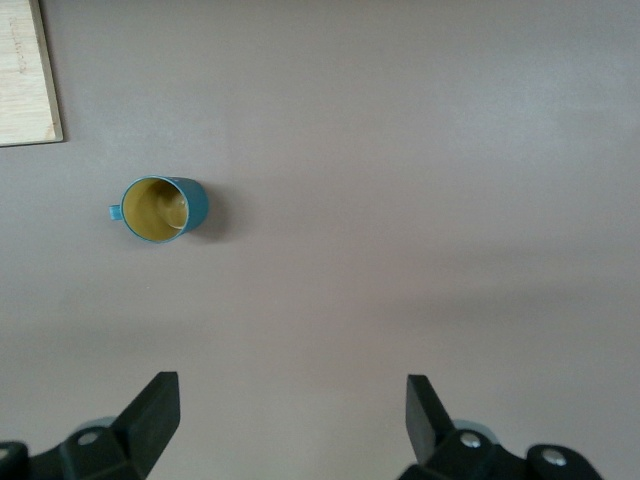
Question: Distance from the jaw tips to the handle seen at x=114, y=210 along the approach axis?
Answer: 32.4 centimeters

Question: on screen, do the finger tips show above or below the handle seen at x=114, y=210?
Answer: below

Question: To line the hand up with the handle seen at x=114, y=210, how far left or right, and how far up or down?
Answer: left: 24.4 centimeters, then up: 6.1 centimeters

